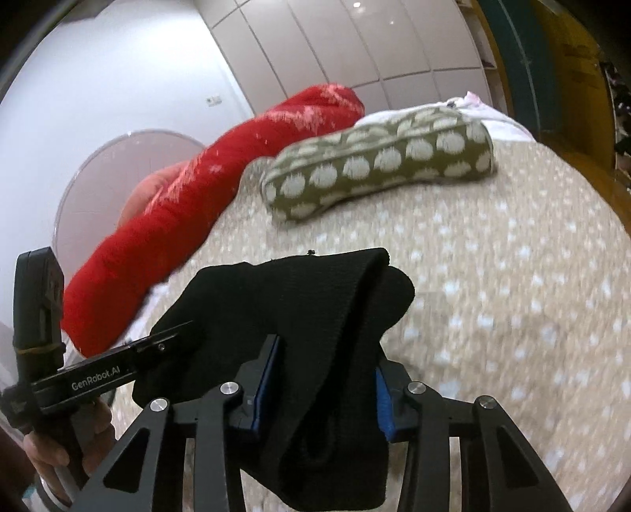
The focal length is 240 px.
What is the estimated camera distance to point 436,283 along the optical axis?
0.204 meters

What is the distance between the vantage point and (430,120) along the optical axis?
1.031ft

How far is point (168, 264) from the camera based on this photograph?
1.654 ft

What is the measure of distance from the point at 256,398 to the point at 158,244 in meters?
0.529

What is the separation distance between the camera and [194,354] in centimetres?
15.4

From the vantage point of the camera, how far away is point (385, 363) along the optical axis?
9.1 cm

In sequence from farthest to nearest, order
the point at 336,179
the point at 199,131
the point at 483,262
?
the point at 199,131
the point at 336,179
the point at 483,262

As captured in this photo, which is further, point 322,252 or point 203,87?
point 203,87

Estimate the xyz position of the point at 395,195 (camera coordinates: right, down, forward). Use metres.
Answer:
(0.122, -0.095, 0.355)

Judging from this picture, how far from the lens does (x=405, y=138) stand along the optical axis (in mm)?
312

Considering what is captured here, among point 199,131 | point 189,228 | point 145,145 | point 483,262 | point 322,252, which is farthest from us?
point 199,131

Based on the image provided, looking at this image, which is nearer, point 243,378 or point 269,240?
point 243,378

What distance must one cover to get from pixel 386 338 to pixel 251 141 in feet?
2.141

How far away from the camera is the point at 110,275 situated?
1.266 ft

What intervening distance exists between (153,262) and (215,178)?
25.3cm

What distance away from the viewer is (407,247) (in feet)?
0.851

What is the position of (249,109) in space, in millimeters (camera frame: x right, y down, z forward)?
(-661, -1496, 2083)

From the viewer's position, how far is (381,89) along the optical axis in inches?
62.06

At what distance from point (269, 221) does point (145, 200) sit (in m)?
0.727

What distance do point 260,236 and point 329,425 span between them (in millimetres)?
402

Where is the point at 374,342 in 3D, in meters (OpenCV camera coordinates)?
(0.026, 0.038, 0.100)

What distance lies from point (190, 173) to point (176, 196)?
0.089m

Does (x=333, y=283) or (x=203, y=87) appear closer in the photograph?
(x=333, y=283)
